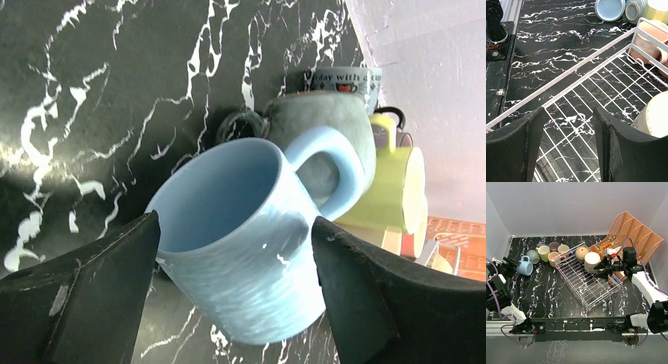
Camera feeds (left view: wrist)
Compared with the light blue mug at [243, 257], is the yellow mug at [386, 190] farther from the camera?
Answer:
yes
how far is the light blue mug at [243, 257] from the spot at [310, 299] in real life
Reply in plain English.
Answer:
The spot at [310, 299] and the light blue mug at [243, 257] sit about 46 mm from each other.
Tell me the distance between the spot at [333, 35] and the yellow mug at [386, 190]. Reply in plain English.
Answer:
The yellow mug at [386, 190] lies at a distance from the spot at [333, 35] of about 227 mm.
Depth reading at the spot at [333, 35]? Reply in plain English.
Answer:
The spot at [333, 35] appears at a camera distance of 373 mm.
